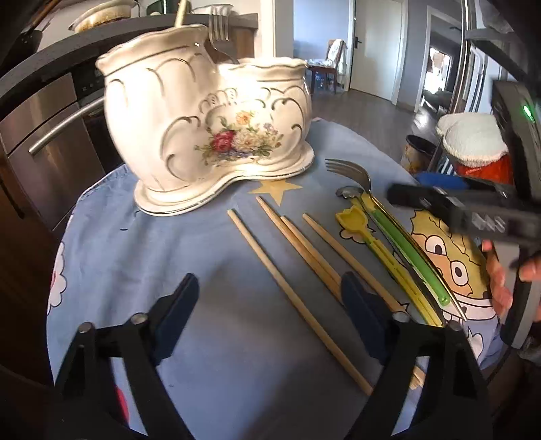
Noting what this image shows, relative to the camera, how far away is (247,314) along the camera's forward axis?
12.0 centimetres

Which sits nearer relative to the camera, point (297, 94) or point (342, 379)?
point (342, 379)

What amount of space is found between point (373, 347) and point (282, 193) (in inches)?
6.17

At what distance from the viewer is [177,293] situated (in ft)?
0.279

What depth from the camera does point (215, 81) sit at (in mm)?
117

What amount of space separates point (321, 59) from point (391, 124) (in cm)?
168.1

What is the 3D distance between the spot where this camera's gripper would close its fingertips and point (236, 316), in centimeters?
3.3

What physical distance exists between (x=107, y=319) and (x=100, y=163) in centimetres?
44.6

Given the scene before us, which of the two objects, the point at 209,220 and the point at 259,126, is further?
the point at 209,220

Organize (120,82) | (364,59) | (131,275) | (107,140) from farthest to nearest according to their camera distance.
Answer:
(364,59)
(107,140)
(131,275)
(120,82)

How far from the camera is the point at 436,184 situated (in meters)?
0.163

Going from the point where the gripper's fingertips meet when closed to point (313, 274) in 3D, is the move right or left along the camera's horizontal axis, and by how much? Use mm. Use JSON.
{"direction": "right", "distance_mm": 32}

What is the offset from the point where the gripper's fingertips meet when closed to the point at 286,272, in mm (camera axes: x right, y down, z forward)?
(13, 0, 10)

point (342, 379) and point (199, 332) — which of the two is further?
point (199, 332)

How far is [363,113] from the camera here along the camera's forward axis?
1939 mm

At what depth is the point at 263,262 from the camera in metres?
0.145

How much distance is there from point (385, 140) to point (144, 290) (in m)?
1.884

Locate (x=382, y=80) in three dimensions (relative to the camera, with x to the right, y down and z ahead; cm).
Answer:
(187.4, -233.1, 244.3)

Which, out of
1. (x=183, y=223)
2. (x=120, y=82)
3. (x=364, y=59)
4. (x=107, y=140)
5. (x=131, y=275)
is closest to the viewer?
(x=120, y=82)

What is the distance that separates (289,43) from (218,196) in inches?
44.52

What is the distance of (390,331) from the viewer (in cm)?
6.1

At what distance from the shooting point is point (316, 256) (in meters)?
0.147

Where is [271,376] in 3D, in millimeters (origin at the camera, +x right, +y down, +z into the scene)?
(2, 87, 93)

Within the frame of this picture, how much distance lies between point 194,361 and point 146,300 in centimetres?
5.5

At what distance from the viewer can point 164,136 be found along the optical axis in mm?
111

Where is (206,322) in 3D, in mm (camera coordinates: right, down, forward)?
(-38, 62, 115)

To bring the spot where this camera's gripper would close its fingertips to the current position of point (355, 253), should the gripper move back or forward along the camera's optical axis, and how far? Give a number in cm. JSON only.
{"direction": "forward", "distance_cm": 1.9}
